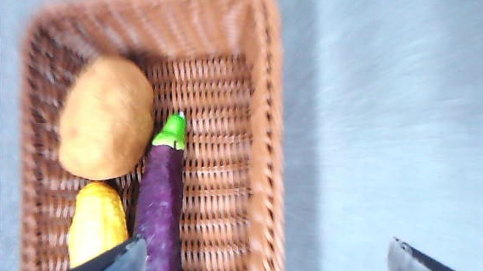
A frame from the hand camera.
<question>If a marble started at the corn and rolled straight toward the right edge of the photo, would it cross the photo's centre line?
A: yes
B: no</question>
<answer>A</answer>
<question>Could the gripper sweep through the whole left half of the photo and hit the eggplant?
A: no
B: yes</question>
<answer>B</answer>
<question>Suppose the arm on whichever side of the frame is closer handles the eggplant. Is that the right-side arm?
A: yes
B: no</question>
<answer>B</answer>
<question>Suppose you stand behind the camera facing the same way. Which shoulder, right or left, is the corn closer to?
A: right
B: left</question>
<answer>B</answer>
